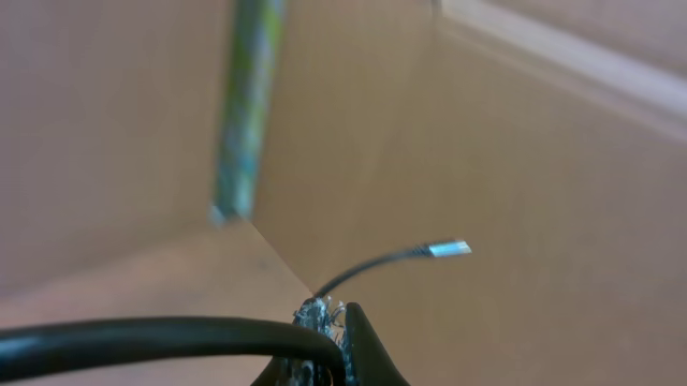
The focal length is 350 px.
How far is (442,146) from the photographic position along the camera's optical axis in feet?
1.132

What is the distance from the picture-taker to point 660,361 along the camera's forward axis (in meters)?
0.261

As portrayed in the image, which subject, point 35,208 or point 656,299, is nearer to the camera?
point 656,299

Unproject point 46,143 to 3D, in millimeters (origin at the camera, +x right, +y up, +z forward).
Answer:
(-310, 51, 364)

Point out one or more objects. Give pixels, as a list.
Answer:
- thick black arm wire [151,338]

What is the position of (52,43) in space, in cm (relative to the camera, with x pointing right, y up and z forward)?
(-27.0, 13.8, 32.2)

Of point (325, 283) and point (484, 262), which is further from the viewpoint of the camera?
point (325, 283)

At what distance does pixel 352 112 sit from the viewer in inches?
16.36

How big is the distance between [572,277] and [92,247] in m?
0.561

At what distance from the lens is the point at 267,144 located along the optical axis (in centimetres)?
54.9

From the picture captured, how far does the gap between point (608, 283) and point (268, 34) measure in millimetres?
465

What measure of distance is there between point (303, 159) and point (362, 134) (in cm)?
12.0

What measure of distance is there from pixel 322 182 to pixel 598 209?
0.315 m

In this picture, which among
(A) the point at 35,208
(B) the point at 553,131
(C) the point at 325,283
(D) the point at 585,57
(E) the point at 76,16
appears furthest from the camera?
(C) the point at 325,283

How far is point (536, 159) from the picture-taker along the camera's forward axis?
28.8 centimetres

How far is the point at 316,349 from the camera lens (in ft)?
0.212

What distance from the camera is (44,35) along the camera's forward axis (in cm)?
31.6

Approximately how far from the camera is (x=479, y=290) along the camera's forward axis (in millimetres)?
356
